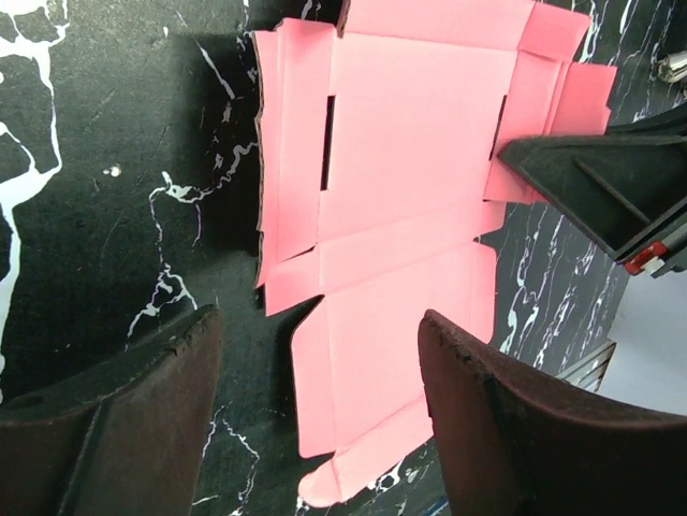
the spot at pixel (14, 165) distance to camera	106 mm.
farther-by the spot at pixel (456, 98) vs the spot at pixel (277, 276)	41 mm.
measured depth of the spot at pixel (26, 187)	109 mm.
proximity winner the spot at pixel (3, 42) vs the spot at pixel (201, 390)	The spot at pixel (3, 42).
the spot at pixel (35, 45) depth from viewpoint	102 mm.
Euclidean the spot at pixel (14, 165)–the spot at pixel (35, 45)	28 mm.
